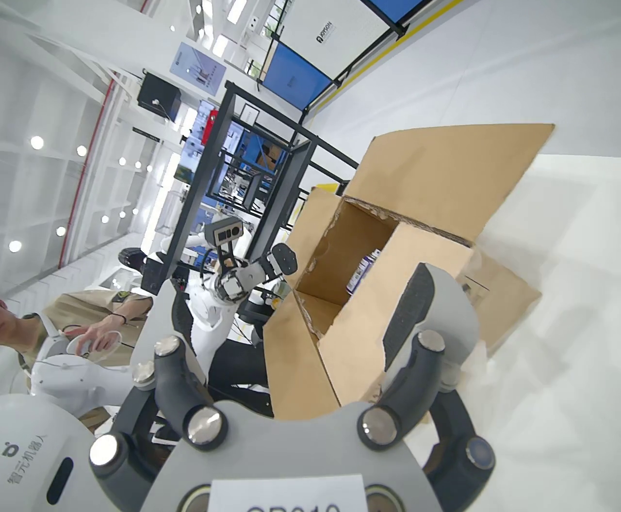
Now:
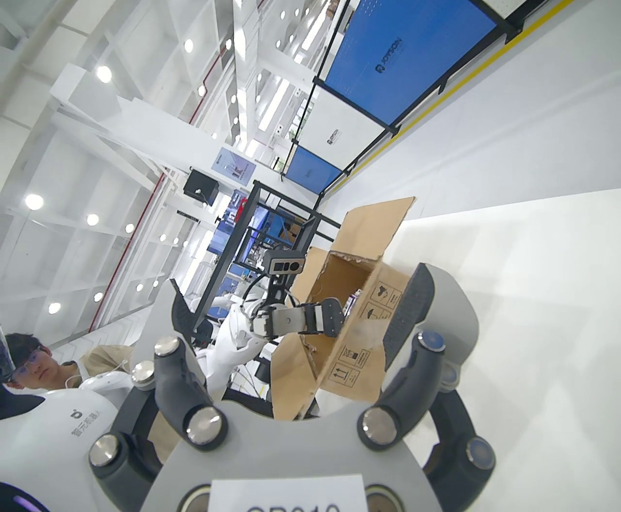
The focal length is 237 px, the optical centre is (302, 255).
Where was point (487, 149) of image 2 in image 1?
[521, 65]
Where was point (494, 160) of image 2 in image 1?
[529, 81]
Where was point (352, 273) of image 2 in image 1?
[370, 228]
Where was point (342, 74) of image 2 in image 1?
out of view
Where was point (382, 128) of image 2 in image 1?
[386, 25]
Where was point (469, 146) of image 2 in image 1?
[498, 59]
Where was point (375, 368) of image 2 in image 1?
hidden
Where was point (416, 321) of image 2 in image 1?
on the gripper
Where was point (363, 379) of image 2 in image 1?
hidden
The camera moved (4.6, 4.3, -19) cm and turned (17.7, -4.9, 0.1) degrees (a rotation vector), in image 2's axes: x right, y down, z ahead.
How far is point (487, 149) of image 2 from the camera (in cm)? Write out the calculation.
In image 1: (521, 65)
Lens distortion: too large to triangulate
Depth ≈ 132.1 cm
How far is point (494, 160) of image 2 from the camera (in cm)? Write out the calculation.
In image 1: (529, 81)
Lens distortion: too large to triangulate
Depth ≈ 124.0 cm
